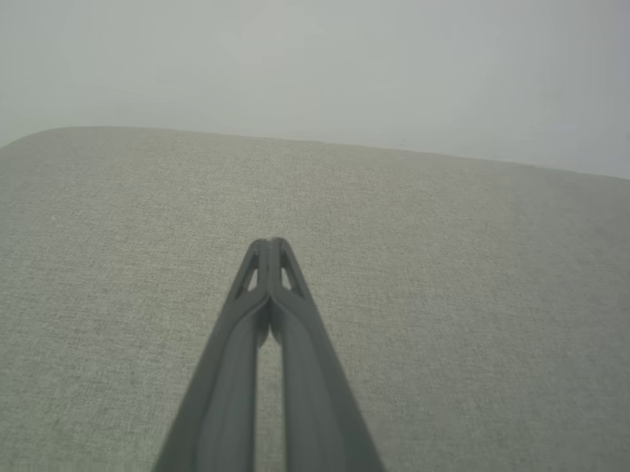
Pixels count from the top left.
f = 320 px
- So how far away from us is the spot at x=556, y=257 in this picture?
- 303 millimeters
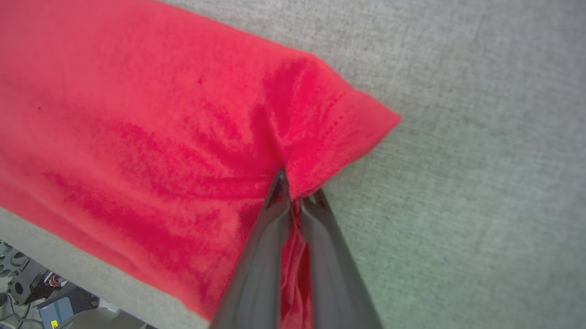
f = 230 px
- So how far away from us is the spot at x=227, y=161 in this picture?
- 97 millimeters
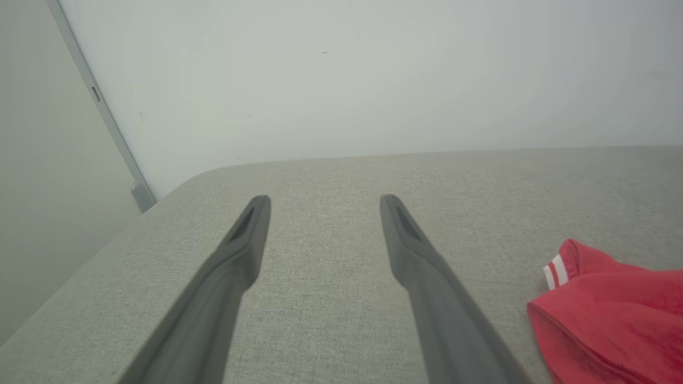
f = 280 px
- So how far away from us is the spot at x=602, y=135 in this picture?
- 587 millimeters
